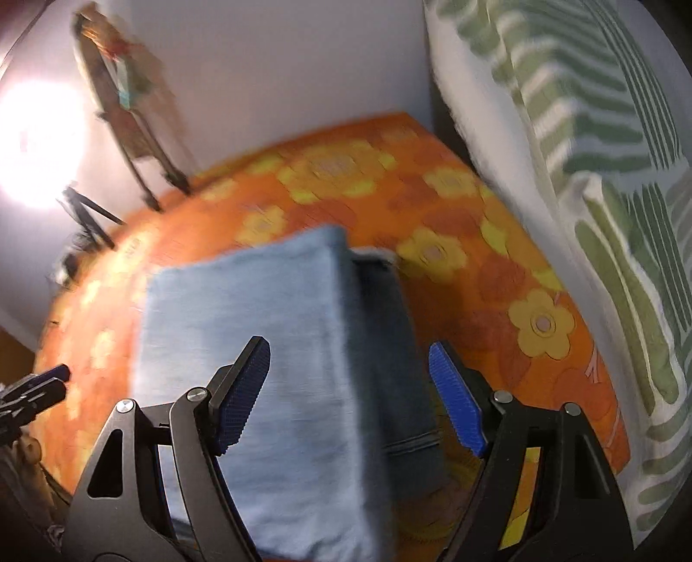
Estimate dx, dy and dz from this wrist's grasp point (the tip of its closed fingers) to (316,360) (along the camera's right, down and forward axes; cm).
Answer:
(-2.0, 1.6, 2.4)

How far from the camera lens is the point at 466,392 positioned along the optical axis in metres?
0.07

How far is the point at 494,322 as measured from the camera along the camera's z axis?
193 millimetres

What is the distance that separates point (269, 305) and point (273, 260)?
38mm

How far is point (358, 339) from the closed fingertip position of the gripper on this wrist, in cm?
2.8

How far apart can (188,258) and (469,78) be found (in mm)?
477

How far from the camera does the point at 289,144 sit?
1.531 ft

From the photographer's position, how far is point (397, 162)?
0.35m

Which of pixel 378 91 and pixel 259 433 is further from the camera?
pixel 378 91

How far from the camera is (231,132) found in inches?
17.68

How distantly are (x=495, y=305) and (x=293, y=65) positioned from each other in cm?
50.0

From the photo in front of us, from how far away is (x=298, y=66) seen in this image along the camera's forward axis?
0.37 metres

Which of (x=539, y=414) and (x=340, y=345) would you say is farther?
(x=340, y=345)

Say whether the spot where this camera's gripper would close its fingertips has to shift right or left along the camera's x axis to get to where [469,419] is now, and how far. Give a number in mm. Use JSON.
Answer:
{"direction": "right", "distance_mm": 36}

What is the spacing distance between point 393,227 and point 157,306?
10.46 inches

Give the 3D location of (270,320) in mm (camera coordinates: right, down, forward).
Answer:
(-54, 32, 178)

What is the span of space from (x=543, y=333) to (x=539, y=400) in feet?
0.19

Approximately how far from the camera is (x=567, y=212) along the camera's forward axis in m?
0.23

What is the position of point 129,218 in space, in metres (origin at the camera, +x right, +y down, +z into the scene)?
(-0.549, -0.141, 0.490)

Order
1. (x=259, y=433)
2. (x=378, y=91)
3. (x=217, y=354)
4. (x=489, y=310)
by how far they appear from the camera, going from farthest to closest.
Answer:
(x=378, y=91)
(x=489, y=310)
(x=217, y=354)
(x=259, y=433)

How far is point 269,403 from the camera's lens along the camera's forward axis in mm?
146

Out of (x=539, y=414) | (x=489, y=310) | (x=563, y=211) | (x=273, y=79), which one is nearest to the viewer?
(x=539, y=414)

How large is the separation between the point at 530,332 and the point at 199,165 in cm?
63.8

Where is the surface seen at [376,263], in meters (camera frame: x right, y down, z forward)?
(0.023, -0.008, 0.206)

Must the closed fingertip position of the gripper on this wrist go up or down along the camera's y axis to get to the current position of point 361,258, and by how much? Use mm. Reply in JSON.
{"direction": "up", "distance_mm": 48}

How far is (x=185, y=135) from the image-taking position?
420 mm

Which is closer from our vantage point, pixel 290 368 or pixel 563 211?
pixel 290 368
